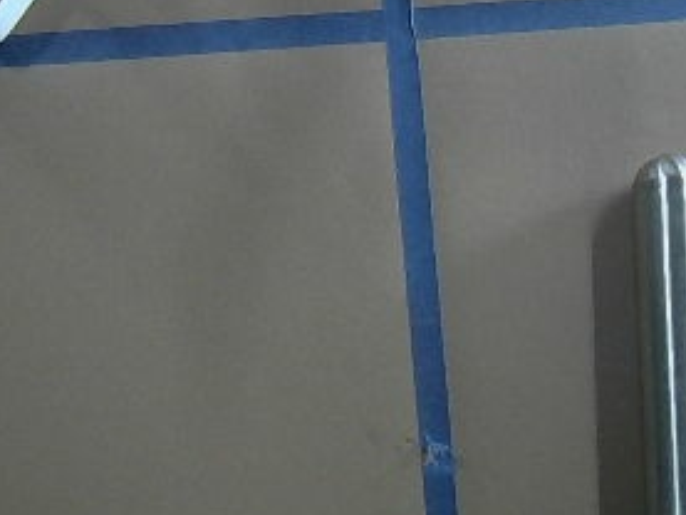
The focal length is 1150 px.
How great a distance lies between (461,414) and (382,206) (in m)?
0.069

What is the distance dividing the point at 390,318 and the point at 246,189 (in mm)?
59

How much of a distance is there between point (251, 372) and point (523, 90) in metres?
0.122

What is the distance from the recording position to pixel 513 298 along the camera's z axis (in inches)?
13.98

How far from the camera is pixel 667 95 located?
0.357m

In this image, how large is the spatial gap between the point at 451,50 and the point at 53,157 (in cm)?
12.6

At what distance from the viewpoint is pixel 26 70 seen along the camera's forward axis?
372 mm

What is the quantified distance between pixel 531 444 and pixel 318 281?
0.273ft

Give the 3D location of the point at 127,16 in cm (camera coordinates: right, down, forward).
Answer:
(-6.4, -7.3, 37.2)

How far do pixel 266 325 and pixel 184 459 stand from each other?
0.048 meters

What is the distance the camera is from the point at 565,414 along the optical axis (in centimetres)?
35.1

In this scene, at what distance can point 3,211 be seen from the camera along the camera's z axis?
0.369 m

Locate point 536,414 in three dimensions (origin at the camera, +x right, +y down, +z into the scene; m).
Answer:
(0.060, 0.049, 0.352)

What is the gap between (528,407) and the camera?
35.2 cm

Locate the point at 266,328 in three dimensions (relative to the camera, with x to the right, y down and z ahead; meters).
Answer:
(-0.023, 0.022, 0.360)

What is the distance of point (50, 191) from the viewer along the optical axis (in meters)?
0.369

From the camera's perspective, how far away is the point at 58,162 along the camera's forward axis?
0.369 m

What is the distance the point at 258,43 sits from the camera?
36.8 centimetres
